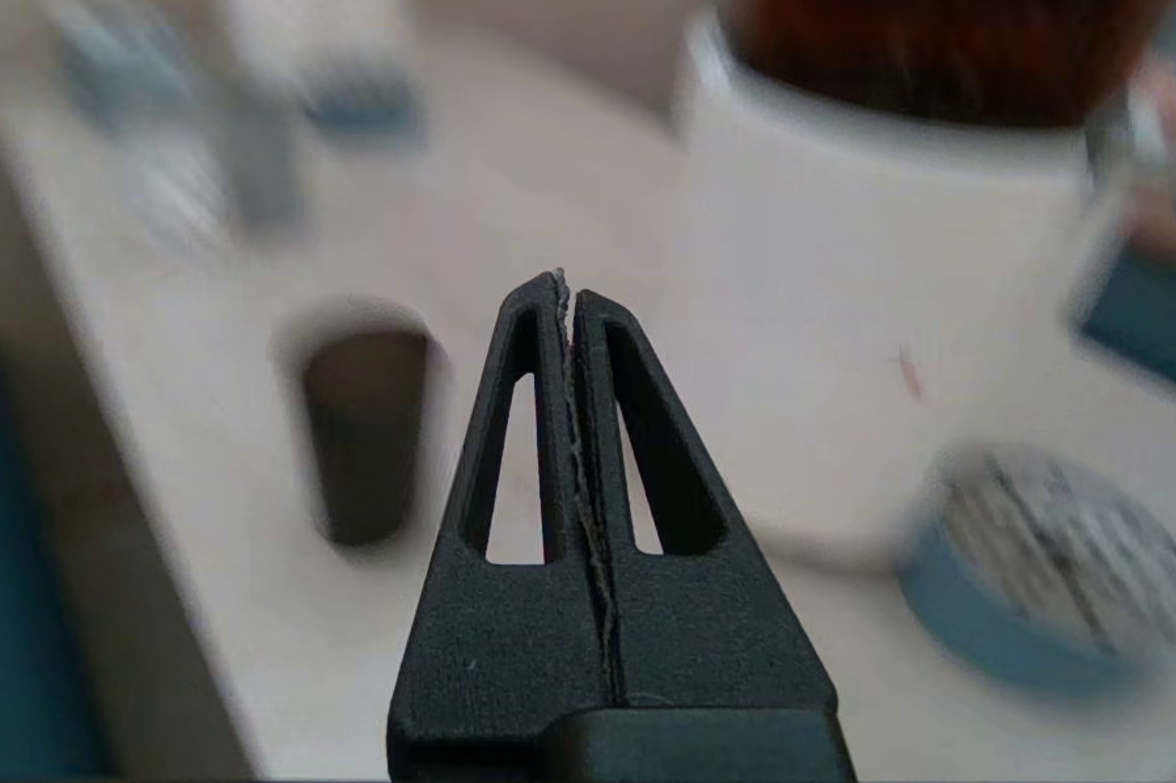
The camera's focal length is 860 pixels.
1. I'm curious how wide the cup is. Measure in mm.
approx. 55 mm
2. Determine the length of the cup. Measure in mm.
approx. 119 mm
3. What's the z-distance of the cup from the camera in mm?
approx. 409 mm
